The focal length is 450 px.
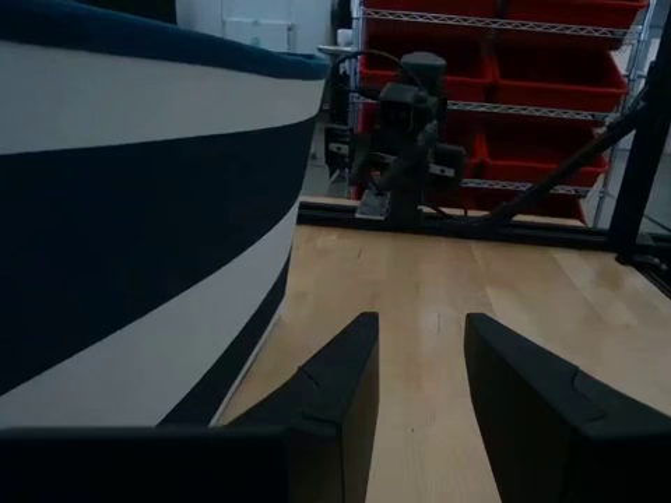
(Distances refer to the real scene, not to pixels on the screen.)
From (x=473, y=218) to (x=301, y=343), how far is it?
0.428 metres

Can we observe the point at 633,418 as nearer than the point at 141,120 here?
Yes

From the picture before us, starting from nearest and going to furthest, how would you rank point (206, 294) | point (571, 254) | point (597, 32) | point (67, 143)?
point (67, 143) < point (206, 294) < point (571, 254) < point (597, 32)

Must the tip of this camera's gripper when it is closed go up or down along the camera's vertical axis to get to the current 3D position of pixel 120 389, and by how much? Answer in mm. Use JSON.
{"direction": "down", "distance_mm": 36}

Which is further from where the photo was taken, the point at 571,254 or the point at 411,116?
the point at 571,254

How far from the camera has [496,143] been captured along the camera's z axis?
1.102 m

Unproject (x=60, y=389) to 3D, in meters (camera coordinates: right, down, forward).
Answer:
(-0.090, 0.046, 0.158)

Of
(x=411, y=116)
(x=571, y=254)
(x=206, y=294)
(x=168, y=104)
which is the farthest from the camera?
(x=571, y=254)

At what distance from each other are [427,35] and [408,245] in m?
0.610

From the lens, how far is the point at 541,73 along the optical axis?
1033mm

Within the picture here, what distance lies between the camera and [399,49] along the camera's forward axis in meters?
1.072

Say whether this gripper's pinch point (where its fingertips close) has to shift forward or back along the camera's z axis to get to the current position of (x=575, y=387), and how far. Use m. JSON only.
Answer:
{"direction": "back", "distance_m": 0.043}

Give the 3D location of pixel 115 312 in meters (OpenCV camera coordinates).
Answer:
(-0.082, 0.023, 0.178)

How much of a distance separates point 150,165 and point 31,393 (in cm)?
8.0

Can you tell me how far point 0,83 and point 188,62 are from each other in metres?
0.065

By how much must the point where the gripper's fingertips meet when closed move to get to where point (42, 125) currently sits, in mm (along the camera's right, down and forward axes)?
(-97, -53, 17)

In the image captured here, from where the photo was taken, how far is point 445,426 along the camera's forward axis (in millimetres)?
335

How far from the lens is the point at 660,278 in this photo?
1.985 feet

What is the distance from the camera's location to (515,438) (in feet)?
0.243

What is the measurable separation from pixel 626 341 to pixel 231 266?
420mm

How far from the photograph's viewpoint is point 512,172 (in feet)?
3.510

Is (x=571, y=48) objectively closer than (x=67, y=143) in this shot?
No

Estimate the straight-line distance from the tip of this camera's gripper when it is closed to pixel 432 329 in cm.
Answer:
37.6

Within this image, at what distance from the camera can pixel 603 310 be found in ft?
1.692

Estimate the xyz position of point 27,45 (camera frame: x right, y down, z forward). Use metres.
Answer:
(-0.073, -0.049, 0.115)

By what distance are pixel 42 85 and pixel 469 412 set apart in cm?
33.7

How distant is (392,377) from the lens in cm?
39.0
